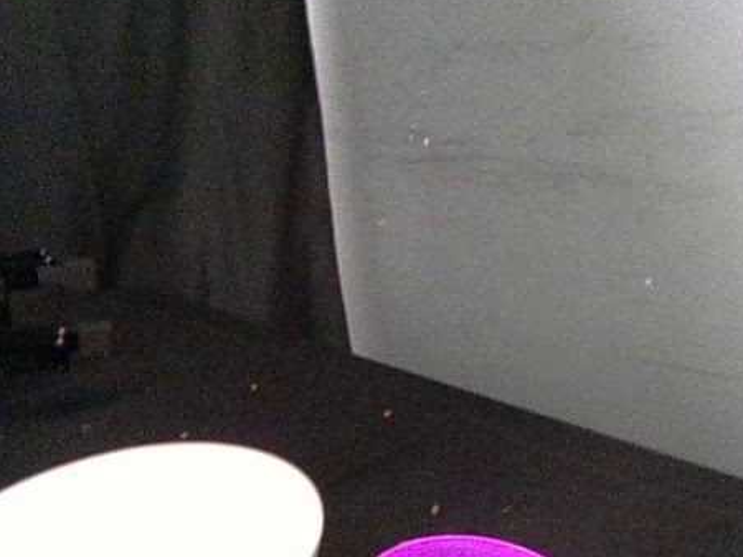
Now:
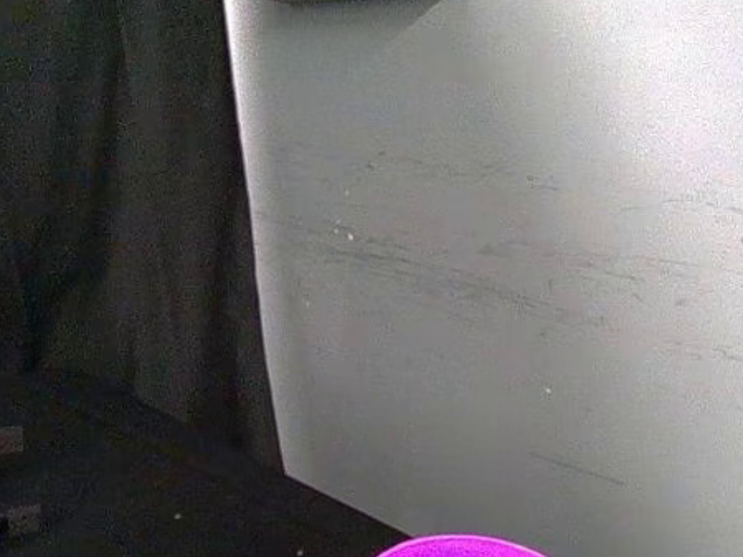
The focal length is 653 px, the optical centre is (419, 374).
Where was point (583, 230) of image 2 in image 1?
[687, 88]
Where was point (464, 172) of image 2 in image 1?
[550, 46]
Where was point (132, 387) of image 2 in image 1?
[206, 312]
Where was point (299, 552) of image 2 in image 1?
[384, 413]
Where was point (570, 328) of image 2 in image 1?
[673, 204]
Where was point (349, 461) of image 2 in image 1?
hidden
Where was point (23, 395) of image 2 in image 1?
[99, 305]
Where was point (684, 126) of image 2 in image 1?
out of view
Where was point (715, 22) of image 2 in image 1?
out of view
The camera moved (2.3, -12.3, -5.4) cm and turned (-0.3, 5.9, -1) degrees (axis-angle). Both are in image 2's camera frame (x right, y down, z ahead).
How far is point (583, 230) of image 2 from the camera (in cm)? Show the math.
In image 1: (687, 88)
Lens distortion: small
With the camera's turn undone = (687, 88) rotated by (0.3, -5.9, 1) degrees = (617, 98)
Shift in y = 98 - 230 = -132 px
Pixels from centre = 98 - 374 = -276 px
Depth = (focal length * move down - pixels from centre * move ahead) / shift = (653 * (-12.3) - (-276) * (-5.4)) / (-132) = (-8031.9 - 1490.4) / (-132) = -9522.3 / (-132) = 72.1 cm
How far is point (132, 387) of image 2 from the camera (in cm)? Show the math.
In image 1: (206, 312)
Lens distortion: small
With the camera's turn undone = (206, 312) rotated by (0.3, -5.9, 1) degrees = (130, 302)
Shift in y = 302 - 387 = -85 px
Pixels from centre = 302 - 374 = -72 px
Depth = (focal length * move down - pixels from centre * move ahead) / shift = (653 * (-12.3) - (-72) * (-5.4)) / (-85) = (-8031.9 - 388.8) / (-85) = -8420.7 / (-85) = 99.1 cm
